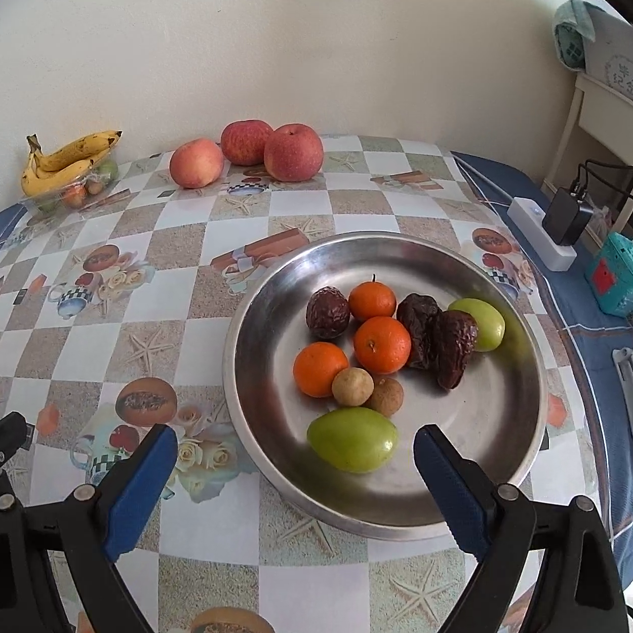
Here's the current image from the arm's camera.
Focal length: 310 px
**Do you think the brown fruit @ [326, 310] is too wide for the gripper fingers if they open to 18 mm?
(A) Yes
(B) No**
A

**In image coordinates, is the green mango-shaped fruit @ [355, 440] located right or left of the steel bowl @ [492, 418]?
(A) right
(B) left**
B

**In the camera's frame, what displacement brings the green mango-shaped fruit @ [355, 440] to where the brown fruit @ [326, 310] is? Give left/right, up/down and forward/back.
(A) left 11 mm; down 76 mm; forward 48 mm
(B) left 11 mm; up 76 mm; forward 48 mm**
B

